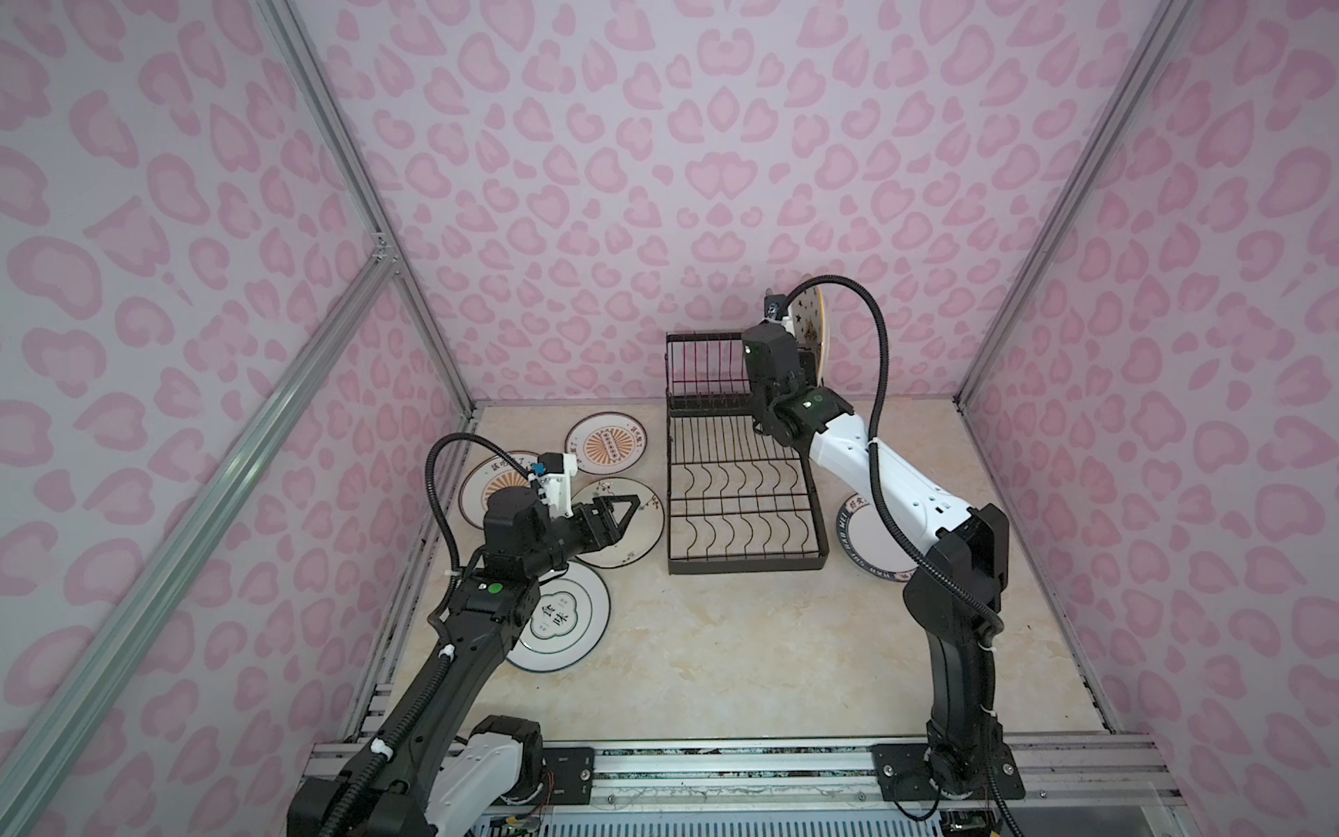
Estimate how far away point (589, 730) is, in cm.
79.8
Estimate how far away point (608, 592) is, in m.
0.915
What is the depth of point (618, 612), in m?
0.911
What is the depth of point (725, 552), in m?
0.957
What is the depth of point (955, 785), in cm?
66.4
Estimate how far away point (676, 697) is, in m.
0.822
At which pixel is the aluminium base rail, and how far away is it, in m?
(826, 787), 0.738 m
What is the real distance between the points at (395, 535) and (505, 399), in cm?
40.9
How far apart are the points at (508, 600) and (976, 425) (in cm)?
112.5
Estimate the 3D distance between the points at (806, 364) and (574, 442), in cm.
58.5
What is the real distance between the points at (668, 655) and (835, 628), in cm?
28.7
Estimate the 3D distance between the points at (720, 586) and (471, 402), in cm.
75.0
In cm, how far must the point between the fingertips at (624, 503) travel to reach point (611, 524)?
9.1
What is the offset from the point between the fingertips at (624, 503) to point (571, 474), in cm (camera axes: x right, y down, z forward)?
-6.6, -4.8, -6.4
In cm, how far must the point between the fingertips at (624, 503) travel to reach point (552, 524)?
12.9
